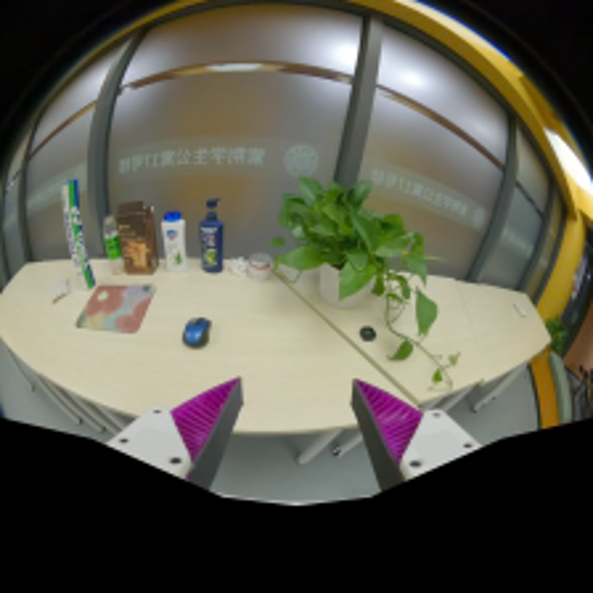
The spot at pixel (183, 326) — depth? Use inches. 20.8 inches.
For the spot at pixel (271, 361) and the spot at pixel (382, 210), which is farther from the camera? The spot at pixel (382, 210).
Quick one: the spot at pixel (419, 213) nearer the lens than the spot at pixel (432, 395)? No.
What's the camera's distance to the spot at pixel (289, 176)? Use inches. 29.4 inches.
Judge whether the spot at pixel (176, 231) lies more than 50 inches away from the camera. No.
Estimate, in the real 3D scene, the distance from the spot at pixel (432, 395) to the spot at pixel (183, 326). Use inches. 25.6 inches.
